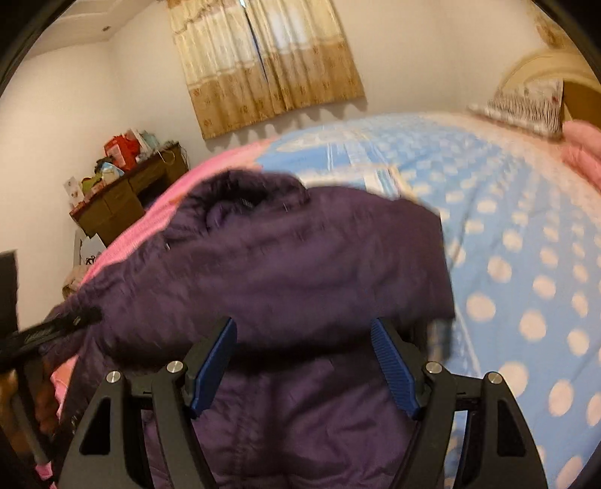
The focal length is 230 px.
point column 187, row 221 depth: 12.3 inches.
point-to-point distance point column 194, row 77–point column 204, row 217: 73.9 inches.
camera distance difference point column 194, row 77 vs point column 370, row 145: 30.7 inches.
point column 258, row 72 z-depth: 51.7 inches.
